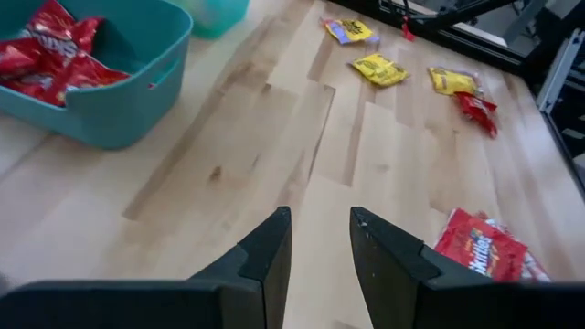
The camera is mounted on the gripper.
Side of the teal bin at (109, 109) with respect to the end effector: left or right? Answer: left
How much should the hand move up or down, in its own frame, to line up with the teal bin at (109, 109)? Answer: 0.022 m up
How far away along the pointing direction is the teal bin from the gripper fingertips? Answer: about 0.116 m
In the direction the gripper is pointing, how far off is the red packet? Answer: about 0.145 m
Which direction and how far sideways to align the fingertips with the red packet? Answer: 0.169 m right
